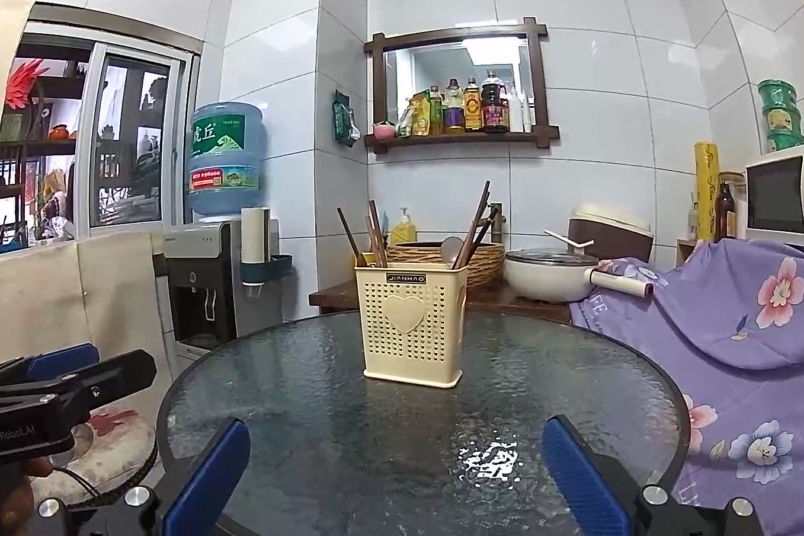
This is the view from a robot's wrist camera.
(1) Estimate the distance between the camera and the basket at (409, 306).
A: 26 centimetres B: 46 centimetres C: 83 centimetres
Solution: B
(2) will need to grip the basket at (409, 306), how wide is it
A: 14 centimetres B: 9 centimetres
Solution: A
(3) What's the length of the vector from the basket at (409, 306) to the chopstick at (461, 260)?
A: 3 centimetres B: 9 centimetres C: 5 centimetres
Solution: B
